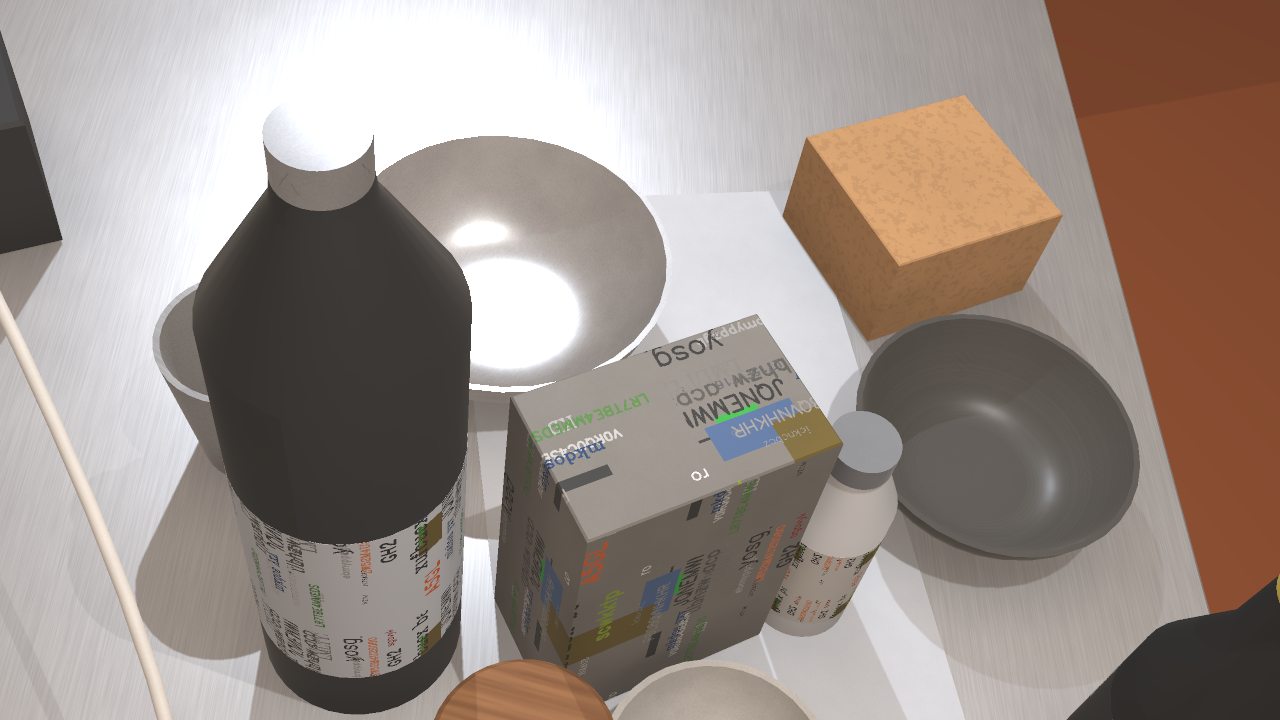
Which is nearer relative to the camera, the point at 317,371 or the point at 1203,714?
the point at 317,371

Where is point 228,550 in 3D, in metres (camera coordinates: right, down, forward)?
(-0.192, 0.089, 0.640)

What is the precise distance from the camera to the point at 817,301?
0.773 m

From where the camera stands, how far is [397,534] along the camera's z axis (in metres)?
0.484

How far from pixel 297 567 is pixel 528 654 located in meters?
0.149

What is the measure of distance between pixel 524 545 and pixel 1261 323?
4.925 ft

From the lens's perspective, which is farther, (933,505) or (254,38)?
(254,38)

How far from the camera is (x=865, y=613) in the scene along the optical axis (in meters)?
0.661

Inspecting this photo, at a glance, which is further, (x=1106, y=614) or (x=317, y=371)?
(x=1106, y=614)

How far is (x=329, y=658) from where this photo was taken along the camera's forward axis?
555 millimetres

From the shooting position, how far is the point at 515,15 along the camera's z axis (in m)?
0.885

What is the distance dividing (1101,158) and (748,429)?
1.580 m

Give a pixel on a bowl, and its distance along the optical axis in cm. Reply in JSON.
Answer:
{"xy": [538, 253], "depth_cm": 76.1}

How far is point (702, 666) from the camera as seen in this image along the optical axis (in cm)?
59.3

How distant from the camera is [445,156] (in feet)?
2.435

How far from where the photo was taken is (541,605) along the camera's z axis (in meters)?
0.562

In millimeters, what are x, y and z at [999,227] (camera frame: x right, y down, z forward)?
(191, -71, 731)

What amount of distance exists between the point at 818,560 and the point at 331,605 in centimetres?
20.7
